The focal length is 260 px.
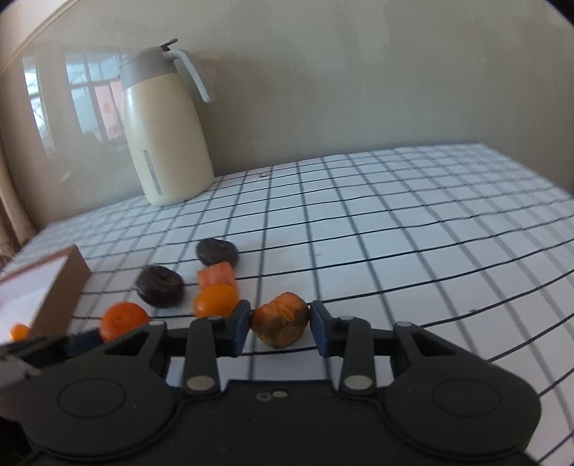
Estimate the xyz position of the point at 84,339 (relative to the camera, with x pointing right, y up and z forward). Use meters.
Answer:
(-0.141, -0.068, 0.144)

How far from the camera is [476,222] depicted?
0.753ft

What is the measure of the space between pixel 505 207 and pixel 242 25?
0.504 meters

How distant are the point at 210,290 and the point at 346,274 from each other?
106mm

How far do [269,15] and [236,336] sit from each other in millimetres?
510

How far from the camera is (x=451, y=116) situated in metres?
0.431

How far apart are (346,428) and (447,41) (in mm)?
628

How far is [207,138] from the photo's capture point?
47.4 centimetres

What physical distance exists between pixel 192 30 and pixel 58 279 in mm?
463

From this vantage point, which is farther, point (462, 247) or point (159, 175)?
point (159, 175)

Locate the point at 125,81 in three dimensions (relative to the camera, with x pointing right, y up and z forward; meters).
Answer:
(-0.251, 0.260, 0.317)

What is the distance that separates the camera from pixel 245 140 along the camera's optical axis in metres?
0.479

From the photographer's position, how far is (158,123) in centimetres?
34.9

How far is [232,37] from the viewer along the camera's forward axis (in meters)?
0.372

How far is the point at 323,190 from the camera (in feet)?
1.156

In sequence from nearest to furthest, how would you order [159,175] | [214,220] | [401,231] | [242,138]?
1. [401,231]
2. [214,220]
3. [159,175]
4. [242,138]

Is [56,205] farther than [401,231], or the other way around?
[56,205]

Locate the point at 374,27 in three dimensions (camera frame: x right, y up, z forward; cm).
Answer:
(17.2, 39.9, 35.2)

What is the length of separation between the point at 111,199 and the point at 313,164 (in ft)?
1.536

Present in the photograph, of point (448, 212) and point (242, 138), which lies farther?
point (242, 138)

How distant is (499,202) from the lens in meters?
0.251

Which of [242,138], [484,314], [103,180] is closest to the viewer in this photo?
[484,314]

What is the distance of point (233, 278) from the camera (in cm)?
20.6
